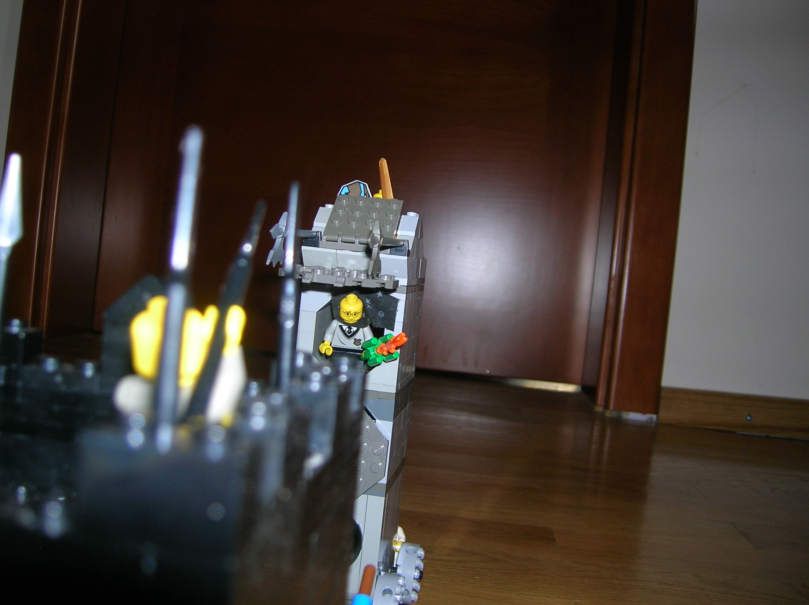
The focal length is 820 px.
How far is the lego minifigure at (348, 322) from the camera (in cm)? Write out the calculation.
Opposite edges: (354, 293), (325, 355)
Actual size ≈ 3.1 cm
Size in the image = √((354 - 325)² + (355 - 293)²) = 68 px
Distance from the camera = focal length × actual size / size in the image = 820 × 3.1 / 68 = 37.4 cm
